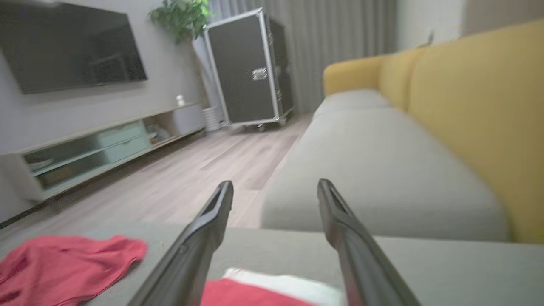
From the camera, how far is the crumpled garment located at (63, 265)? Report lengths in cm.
32.0 cm
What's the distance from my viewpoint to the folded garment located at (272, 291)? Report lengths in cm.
21.4 cm
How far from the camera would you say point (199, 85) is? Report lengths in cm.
309.9 cm
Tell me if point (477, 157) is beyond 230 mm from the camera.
yes
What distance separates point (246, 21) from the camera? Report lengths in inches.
85.8 in
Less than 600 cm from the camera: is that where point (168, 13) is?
yes
